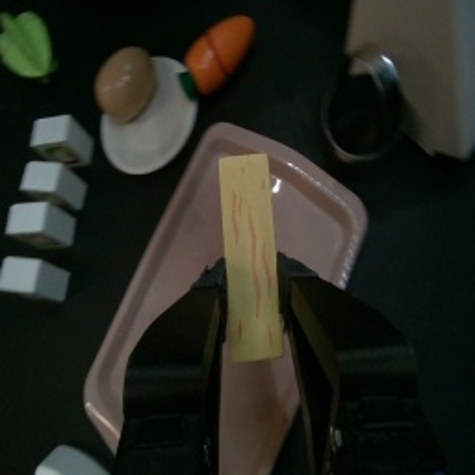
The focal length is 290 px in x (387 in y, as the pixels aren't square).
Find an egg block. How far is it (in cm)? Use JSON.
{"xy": [247, 242], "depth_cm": 12.9}
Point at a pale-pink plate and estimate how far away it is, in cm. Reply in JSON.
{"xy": [320, 227], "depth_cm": 23.3}
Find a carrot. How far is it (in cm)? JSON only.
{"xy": [221, 52], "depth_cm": 26.4}
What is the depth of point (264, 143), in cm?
25.0
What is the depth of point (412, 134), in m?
0.220
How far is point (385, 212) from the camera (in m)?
0.229
